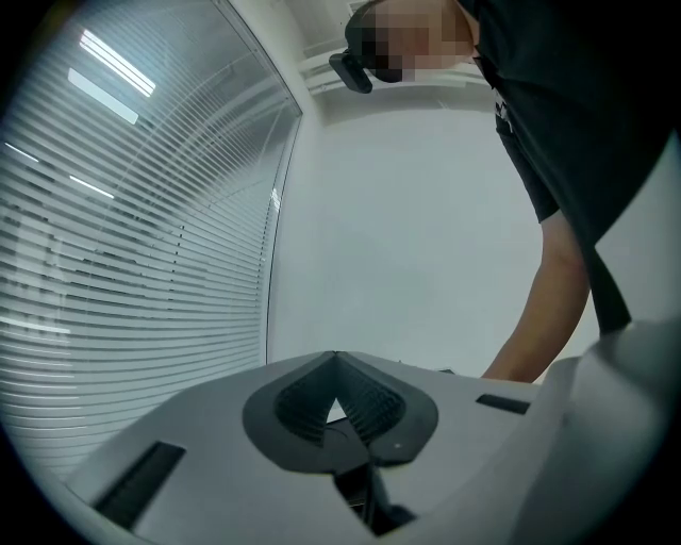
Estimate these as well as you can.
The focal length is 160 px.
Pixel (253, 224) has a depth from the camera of 59 centimeters.
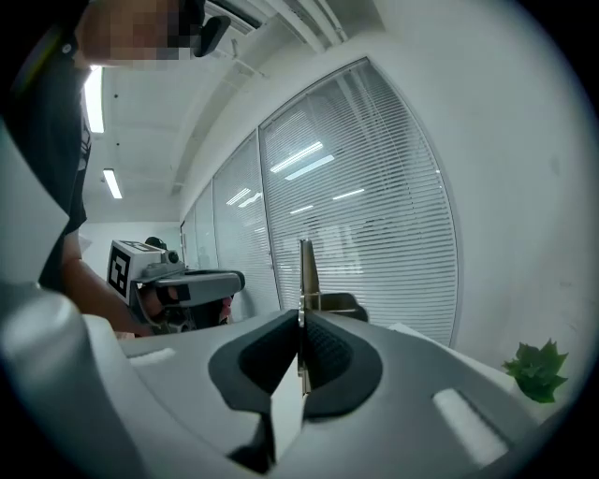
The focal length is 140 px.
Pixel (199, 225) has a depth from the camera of 239 centimeters.
